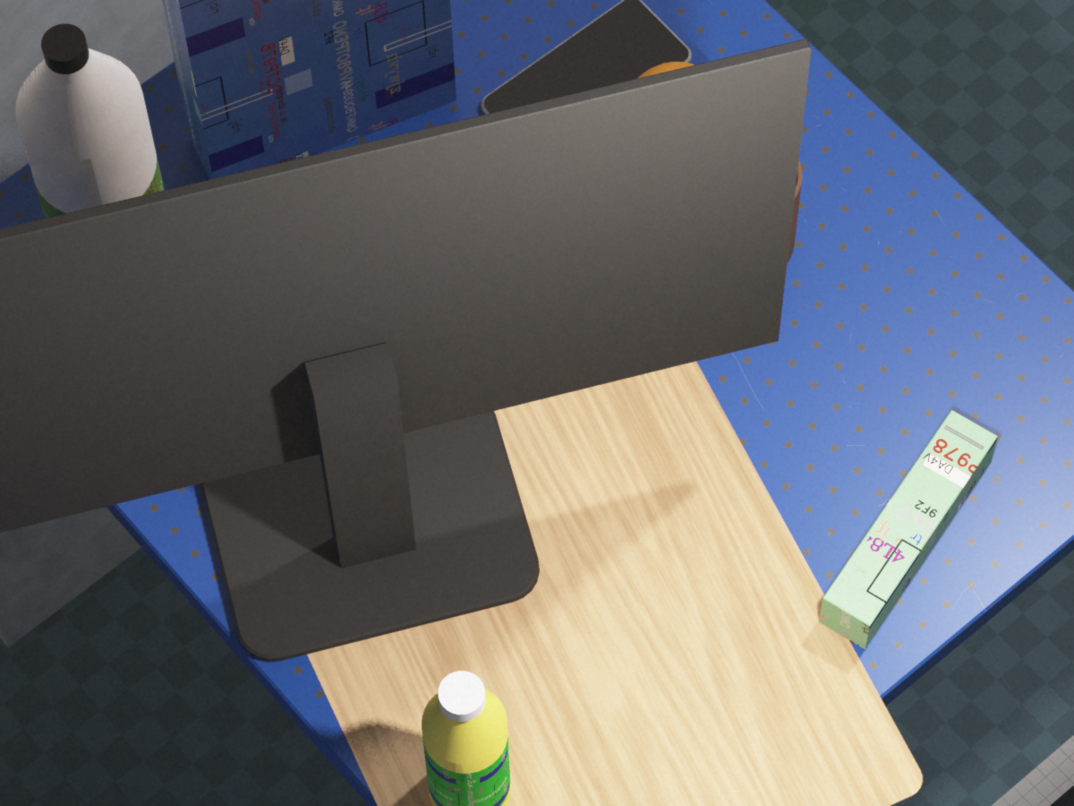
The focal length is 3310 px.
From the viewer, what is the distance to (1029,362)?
2.437m

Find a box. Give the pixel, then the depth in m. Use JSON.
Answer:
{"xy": [907, 529], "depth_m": 2.329}

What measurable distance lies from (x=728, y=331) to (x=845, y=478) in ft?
0.655

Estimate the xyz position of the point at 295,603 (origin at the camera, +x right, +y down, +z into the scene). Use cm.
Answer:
(-17.1, 14.2, 234.7)

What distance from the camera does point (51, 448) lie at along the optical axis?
2.142 m

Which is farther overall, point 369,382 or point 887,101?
point 887,101

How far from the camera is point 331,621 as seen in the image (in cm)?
234.0

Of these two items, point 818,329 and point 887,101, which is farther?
point 887,101

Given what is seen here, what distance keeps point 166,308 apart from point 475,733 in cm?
35.4

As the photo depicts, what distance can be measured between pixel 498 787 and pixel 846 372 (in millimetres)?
428

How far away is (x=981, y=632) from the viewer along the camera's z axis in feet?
10.788

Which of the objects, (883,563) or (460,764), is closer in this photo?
(460,764)

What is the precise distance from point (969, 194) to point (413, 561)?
0.515m

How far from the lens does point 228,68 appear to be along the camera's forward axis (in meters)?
2.377

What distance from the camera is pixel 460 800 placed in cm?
223.1

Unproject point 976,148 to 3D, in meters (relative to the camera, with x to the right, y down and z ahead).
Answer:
(0.470, -0.272, 3.541)

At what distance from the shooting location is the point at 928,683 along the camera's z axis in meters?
3.264

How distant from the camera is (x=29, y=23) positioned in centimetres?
252.6
